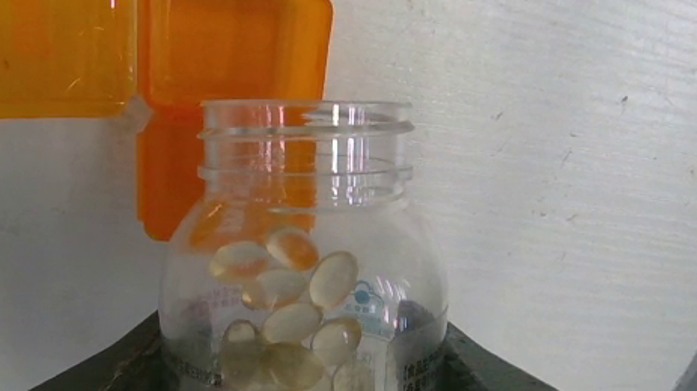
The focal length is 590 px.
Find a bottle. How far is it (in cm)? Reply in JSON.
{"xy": [304, 303], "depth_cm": 9.3}
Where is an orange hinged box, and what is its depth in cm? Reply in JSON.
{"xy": [3, 39], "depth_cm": 10.7}
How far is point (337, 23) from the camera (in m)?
0.143
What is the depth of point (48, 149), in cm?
14.7
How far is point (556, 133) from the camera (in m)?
0.163
